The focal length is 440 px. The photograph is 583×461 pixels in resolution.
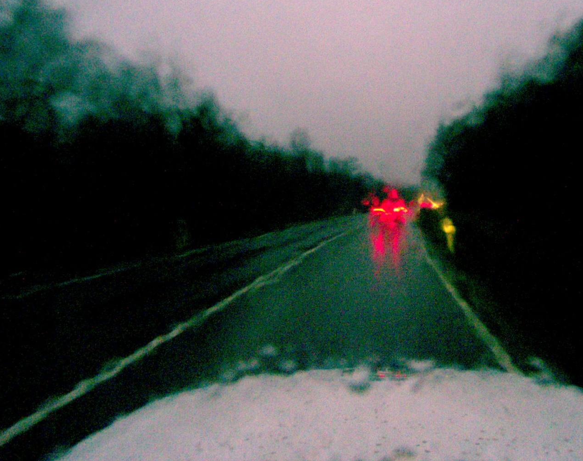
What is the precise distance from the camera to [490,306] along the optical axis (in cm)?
653

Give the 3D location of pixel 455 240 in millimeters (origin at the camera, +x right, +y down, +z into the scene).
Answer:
(5410, 366, 14091)

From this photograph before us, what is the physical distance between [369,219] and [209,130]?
43.6 feet

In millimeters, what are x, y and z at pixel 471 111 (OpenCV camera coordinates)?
(12190, -7948, 28271)

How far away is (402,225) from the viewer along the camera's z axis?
29.2 metres

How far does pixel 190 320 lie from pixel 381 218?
79.6 feet

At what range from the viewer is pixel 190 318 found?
6299 mm

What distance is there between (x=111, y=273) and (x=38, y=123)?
19.9 m

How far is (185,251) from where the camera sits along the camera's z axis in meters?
16.0

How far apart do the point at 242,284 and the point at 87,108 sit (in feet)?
88.4

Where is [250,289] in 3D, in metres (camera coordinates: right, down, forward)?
(-0.71, 1.05, 8.44)

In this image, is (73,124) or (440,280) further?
(73,124)

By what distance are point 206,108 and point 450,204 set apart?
24350 millimetres

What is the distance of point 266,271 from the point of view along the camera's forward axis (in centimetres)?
982

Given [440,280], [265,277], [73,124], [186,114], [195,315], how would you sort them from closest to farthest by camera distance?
1. [195,315]
2. [440,280]
3. [265,277]
4. [73,124]
5. [186,114]

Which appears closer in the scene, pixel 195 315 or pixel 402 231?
pixel 195 315

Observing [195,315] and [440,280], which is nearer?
[195,315]

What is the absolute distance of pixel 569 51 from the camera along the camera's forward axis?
13.8ft

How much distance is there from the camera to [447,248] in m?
14.0

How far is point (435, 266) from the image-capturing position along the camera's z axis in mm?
10219

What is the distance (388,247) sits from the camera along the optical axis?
2929 centimetres

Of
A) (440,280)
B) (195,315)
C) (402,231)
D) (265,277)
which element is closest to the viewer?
(195,315)

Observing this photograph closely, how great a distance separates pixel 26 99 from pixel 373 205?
19.1m
